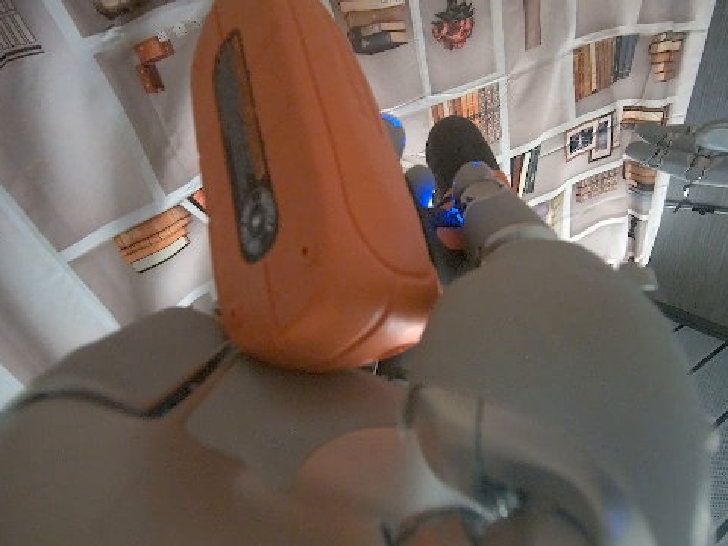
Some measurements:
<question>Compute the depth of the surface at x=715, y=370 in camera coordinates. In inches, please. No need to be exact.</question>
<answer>Approximately 61 inches.</answer>
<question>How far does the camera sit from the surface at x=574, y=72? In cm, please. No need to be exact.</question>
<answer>I'd estimate 78 centimetres.</answer>
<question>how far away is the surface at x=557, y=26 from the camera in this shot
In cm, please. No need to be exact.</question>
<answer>Approximately 73 centimetres.</answer>
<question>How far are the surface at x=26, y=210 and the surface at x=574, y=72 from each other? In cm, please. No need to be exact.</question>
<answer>They're about 106 centimetres apart.</answer>
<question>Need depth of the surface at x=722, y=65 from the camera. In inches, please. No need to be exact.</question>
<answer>Somewhere near 56 inches.</answer>
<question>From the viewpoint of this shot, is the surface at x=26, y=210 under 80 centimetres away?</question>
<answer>Yes.</answer>
